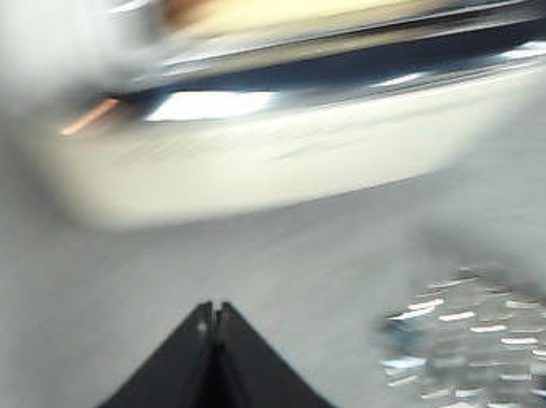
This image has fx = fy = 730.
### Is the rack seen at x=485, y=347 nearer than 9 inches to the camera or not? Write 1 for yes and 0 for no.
0

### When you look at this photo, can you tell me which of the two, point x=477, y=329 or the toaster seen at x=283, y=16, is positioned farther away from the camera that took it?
Point x=477, y=329

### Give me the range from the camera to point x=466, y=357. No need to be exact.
44 centimeters

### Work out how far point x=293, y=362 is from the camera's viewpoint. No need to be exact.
42 centimeters

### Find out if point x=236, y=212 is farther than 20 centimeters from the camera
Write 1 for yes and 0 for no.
1

